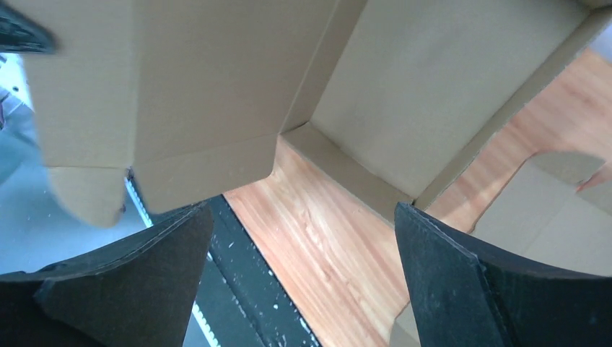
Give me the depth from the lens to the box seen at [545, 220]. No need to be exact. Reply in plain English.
In camera coordinates, the box seen at [545, 220] has a depth of 358 mm.
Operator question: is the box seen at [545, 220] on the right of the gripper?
yes
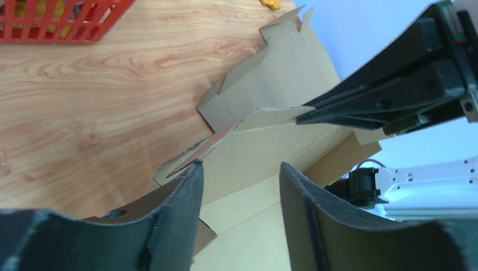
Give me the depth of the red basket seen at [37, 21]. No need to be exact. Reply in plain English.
In camera coordinates, the red basket seen at [37, 21] has a depth of 246 mm.
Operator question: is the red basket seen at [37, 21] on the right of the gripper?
no
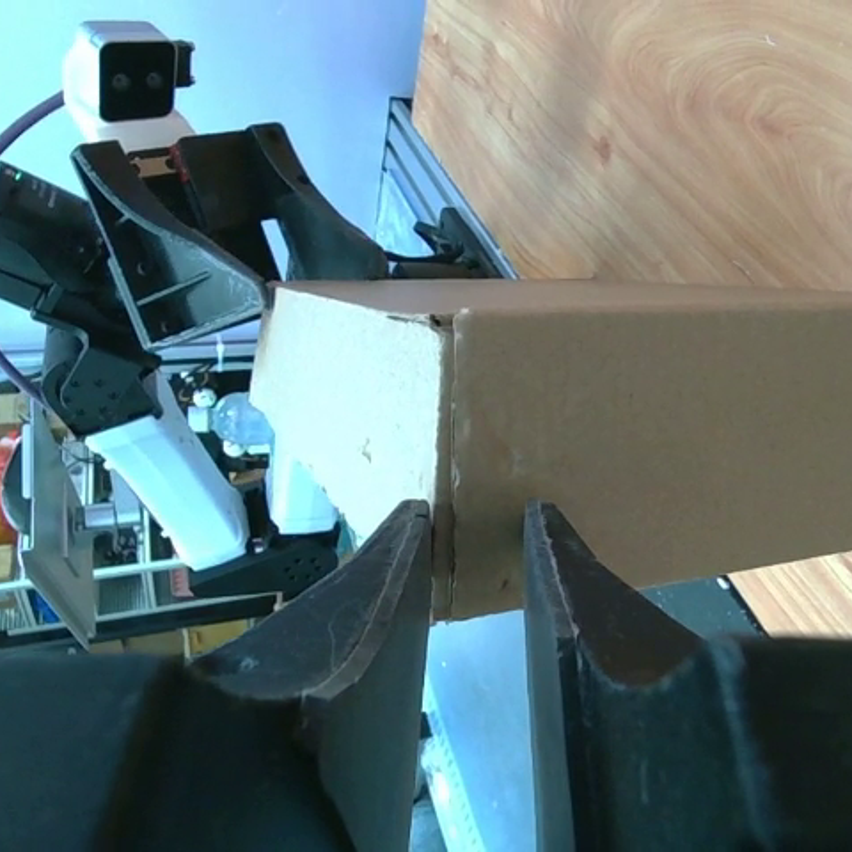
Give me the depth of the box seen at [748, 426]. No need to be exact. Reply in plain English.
In camera coordinates, the box seen at [748, 426] has a depth of 160 mm.
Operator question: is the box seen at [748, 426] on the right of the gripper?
yes
